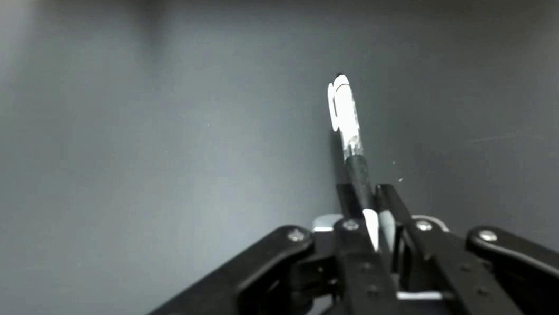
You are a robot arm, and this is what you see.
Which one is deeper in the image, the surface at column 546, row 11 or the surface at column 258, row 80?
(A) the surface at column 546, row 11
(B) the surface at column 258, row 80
(A) the surface at column 546, row 11
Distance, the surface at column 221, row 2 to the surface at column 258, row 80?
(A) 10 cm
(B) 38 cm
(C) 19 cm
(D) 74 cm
(A) 10 cm
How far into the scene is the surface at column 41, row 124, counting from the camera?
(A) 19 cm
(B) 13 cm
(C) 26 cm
(C) 26 cm
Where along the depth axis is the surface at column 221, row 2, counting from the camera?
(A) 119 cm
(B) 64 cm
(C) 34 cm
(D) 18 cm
(C) 34 cm
